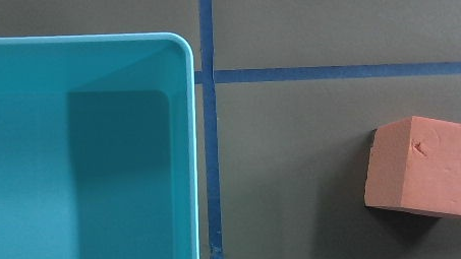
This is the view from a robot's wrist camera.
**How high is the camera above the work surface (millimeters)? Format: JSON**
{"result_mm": 367}

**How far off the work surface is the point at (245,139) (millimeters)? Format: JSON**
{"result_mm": 0}

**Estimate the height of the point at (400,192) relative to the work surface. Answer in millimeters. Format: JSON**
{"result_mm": 56}

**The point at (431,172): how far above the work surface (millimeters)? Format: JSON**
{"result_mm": 59}

